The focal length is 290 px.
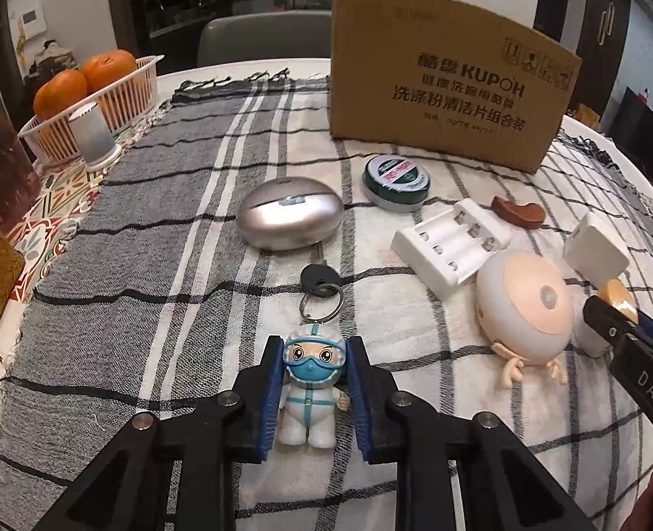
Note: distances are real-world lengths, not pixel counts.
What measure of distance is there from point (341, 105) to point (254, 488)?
0.268 metres

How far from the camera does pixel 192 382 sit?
0.118m

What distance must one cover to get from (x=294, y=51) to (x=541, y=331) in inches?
25.73

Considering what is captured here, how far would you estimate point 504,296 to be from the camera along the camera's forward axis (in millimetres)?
125

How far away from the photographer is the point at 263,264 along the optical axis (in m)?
0.160

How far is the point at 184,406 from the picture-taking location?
110 millimetres

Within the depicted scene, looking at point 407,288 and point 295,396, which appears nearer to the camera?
point 295,396

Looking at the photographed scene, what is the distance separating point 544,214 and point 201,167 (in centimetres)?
30.1

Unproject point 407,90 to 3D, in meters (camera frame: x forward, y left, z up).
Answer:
(0.203, -0.069, 0.146)

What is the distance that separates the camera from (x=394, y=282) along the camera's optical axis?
15.8 centimetres

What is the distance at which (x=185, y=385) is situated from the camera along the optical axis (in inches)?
4.58

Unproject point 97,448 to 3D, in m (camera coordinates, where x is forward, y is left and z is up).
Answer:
(0.088, 0.114, -0.092)

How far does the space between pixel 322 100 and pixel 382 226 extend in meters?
0.227

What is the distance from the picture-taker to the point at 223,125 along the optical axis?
0.893ft

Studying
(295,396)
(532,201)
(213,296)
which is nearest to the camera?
(295,396)

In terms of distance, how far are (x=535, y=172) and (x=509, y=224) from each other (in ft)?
0.409

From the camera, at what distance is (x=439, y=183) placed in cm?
22.0

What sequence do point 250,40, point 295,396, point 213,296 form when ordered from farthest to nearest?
point 250,40, point 213,296, point 295,396

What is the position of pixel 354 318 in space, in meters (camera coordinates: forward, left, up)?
(0.144, -0.014, -0.027)

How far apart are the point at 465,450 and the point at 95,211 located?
0.285 meters

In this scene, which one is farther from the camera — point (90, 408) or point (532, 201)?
point (532, 201)

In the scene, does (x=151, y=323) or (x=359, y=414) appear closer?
(x=359, y=414)

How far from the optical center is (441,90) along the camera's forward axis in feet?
0.646
